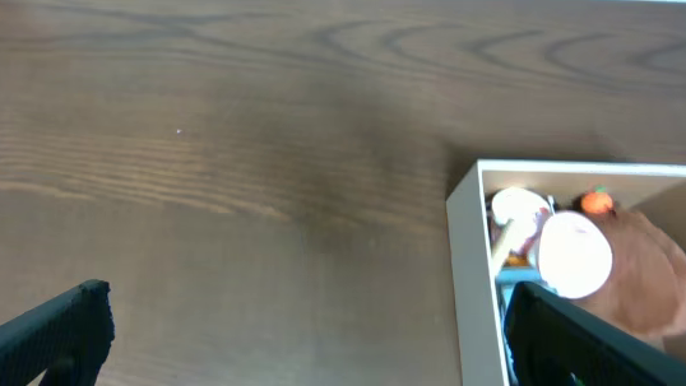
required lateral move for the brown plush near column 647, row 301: Right.
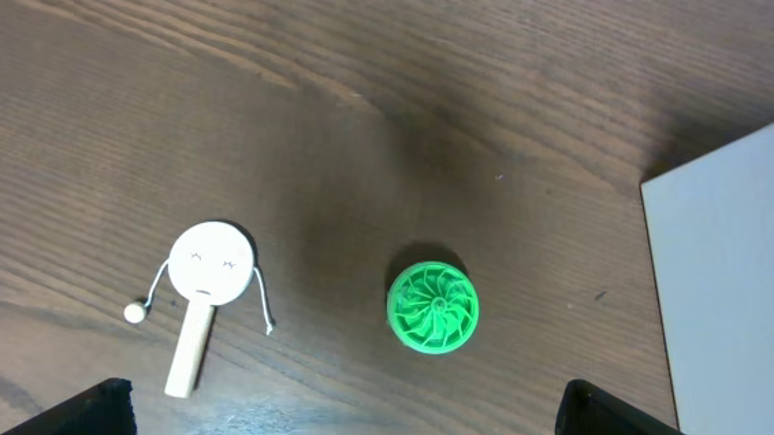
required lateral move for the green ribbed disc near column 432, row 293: Right.
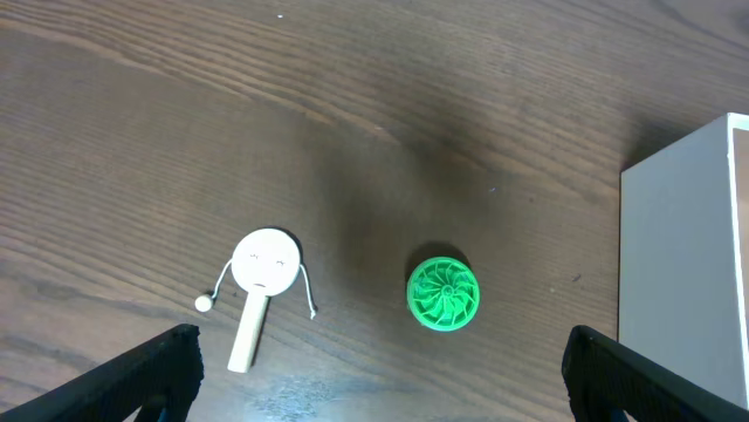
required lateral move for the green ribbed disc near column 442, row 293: Right.
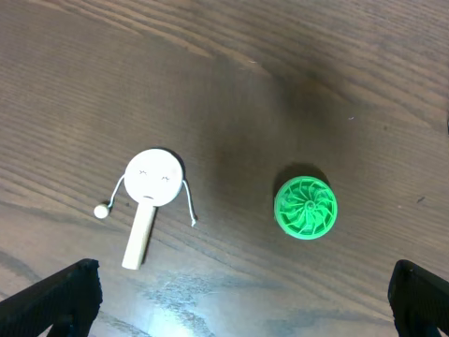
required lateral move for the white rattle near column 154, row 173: Left.
